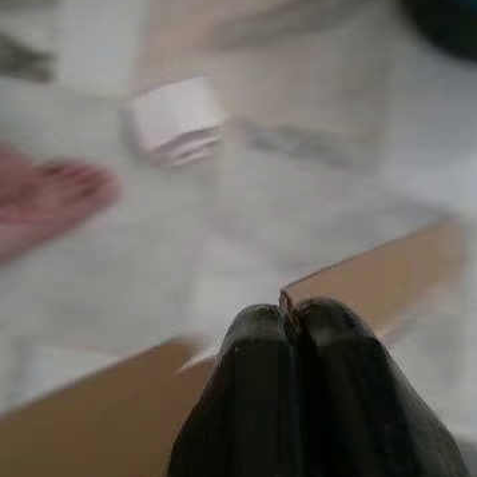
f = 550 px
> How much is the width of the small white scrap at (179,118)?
about 4.5 in
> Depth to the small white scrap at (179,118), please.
about 27.4 in
